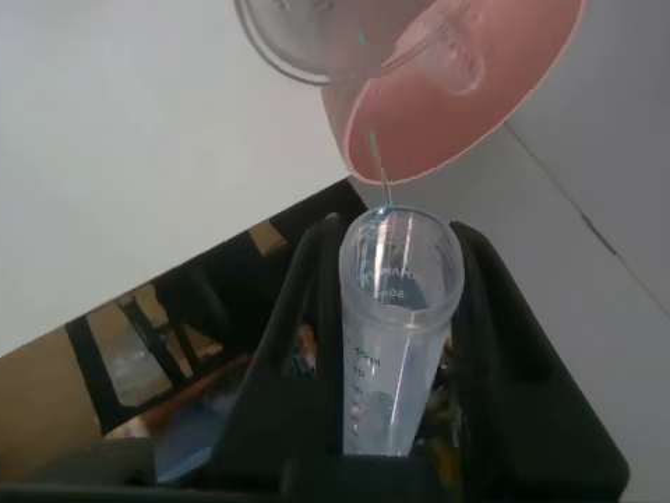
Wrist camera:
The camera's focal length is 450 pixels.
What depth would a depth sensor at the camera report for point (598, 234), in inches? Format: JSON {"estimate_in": 15.8}
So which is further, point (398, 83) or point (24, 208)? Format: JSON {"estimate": "point (398, 83)"}
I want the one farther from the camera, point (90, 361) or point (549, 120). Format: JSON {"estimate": "point (90, 361)"}
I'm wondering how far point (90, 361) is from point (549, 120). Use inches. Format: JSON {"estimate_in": 32.0}
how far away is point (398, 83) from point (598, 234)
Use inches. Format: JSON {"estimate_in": 9.5}
